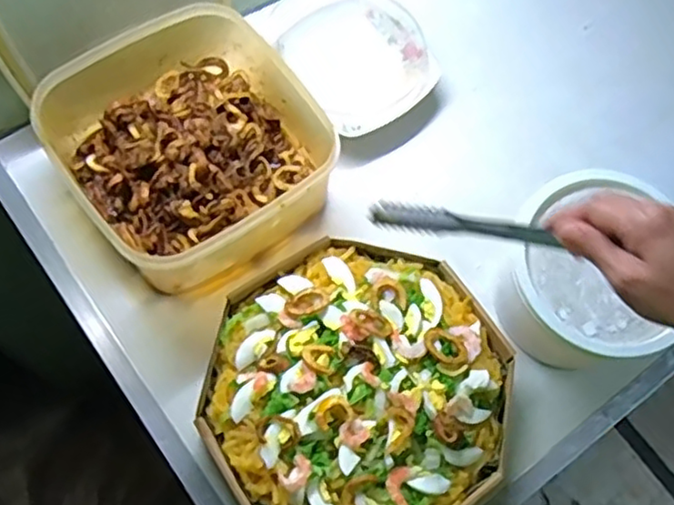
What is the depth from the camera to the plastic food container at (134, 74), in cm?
60.0
